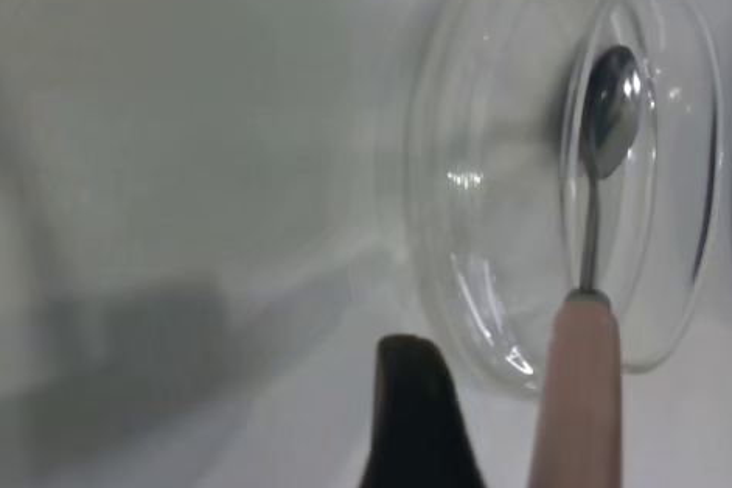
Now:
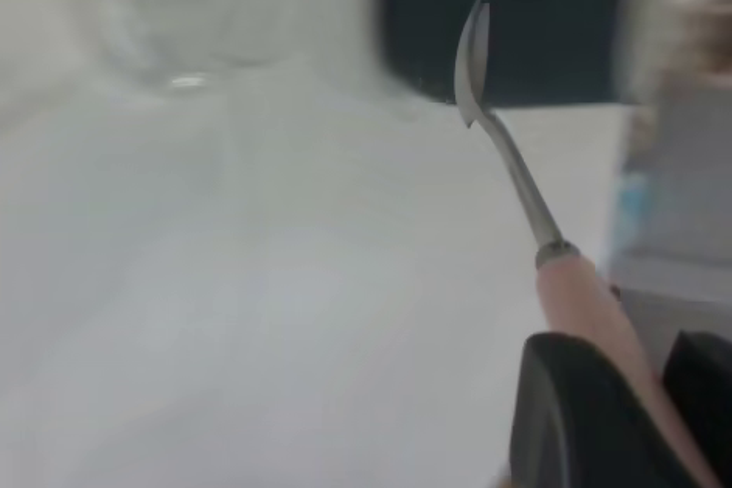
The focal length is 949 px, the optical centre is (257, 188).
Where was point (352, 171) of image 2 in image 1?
[715, 405]
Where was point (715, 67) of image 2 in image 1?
out of view
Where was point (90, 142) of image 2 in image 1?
[473, 400]
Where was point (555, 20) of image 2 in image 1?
out of view
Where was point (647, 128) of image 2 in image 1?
out of view
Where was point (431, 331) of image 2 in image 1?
out of view
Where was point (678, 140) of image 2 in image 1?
out of view
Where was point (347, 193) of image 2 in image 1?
[709, 432]
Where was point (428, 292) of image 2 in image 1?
out of view
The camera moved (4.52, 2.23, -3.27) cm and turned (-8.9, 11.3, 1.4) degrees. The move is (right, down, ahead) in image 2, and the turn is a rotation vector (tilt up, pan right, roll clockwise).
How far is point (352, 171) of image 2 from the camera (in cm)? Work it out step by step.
In image 1: (715, 405)
Lens distortion: small
Without the rotation = (715, 405) rotated by (8.9, -11.3, -1.4) degrees = (497, 236)
Parallax in x = 497 - 352 = 145 px
Pixels from centre = 497 - 257 = 240 px
Depth = (focal length * move right - pixels from centre * move ahead) / parallax = (949 * 4.52 - 240 * (-3.27)) / 145 = (4289.48 - (-784.8)) / 145 = 5074.28 / 145 = 35.0 cm
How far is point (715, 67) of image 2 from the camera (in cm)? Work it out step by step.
In image 1: out of view, so can't triangulate
Depth by eye ~ 118.4 cm
